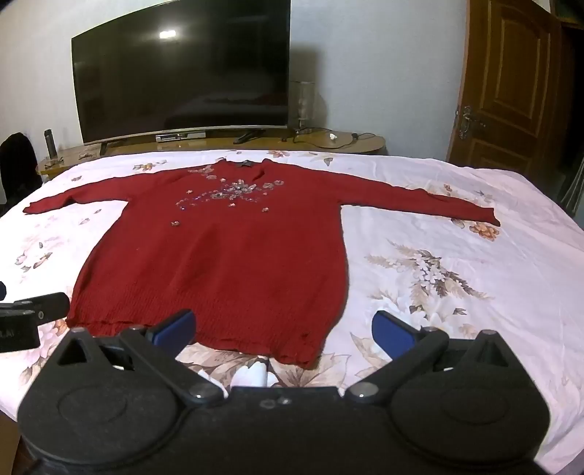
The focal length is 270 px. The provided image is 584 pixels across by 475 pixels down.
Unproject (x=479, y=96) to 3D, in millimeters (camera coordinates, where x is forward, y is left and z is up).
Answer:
(1024, -1037, 834)

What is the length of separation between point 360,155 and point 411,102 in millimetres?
830

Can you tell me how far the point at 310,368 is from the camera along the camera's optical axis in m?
0.249

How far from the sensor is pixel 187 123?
1160 millimetres

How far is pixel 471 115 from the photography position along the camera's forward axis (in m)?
1.103

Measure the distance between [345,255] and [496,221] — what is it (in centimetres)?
42.4

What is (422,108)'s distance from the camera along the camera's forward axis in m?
1.254

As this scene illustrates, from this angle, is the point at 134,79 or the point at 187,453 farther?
the point at 134,79

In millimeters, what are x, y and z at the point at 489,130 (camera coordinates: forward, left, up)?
(1125, -1151, 683)

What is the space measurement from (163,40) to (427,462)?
1.445m

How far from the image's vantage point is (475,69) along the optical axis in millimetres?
938

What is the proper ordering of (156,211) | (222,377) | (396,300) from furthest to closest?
1. (156,211)
2. (396,300)
3. (222,377)

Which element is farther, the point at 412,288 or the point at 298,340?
the point at 412,288

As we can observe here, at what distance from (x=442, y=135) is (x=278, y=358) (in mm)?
1632

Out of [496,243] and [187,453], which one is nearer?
[187,453]

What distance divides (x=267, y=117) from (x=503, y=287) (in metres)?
1.142

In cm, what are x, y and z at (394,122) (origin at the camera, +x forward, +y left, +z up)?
(133.1, -59.7, 72.1)

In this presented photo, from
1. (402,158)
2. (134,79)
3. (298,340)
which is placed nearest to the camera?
(298,340)

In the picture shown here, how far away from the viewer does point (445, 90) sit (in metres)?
1.157

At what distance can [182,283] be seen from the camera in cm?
32.6

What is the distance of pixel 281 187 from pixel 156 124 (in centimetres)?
101.3

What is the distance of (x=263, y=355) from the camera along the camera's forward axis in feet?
0.843

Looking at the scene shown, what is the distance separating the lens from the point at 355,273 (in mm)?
366
